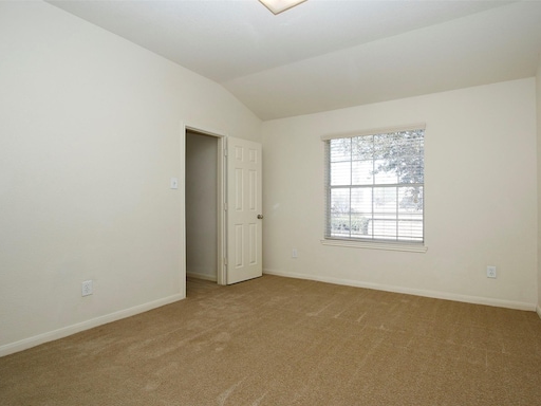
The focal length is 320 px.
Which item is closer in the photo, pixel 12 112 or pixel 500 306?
pixel 12 112

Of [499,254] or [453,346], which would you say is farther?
[499,254]

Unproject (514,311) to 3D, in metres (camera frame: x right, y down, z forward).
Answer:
(2.48, 1.10, 3.18)

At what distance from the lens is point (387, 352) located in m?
2.35

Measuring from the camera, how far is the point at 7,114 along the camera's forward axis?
2.47m

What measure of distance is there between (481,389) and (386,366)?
1.80 feet

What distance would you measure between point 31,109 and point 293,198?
3.23 metres

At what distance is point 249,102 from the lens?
4.71 meters

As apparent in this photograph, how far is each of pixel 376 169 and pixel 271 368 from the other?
113 inches

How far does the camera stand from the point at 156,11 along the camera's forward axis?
2793 millimetres

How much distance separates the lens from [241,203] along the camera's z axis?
15.1ft

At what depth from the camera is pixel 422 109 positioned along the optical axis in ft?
12.5

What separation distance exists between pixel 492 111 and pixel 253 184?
3084 mm

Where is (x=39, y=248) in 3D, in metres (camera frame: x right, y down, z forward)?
(-1.82, 0.36, 2.64)

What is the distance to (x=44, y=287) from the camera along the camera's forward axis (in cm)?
267

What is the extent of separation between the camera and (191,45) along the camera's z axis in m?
3.37

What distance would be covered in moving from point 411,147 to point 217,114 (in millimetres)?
2528

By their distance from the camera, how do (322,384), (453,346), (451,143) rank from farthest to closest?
(451,143), (453,346), (322,384)

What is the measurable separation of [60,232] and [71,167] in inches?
21.7

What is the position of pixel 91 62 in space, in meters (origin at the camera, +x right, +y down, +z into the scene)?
(-1.61, -1.26, 2.99)

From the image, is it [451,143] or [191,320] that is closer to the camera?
[191,320]

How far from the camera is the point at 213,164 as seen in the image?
4708 mm

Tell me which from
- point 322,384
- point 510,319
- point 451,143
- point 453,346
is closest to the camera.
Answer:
point 322,384
